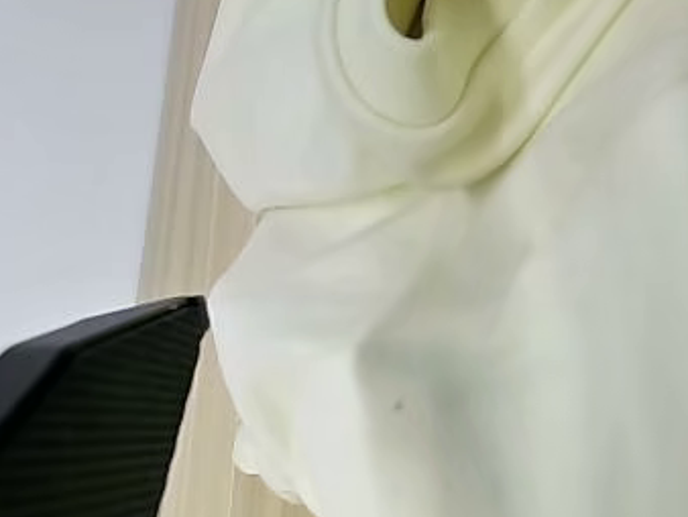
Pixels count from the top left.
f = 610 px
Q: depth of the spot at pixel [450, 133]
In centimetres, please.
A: 11.3
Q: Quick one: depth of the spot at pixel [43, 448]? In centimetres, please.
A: 6.6
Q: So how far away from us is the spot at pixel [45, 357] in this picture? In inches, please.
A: 2.8
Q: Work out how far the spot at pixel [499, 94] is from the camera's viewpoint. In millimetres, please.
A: 111
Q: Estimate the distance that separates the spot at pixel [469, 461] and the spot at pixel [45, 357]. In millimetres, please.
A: 53
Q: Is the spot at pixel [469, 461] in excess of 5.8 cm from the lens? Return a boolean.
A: True
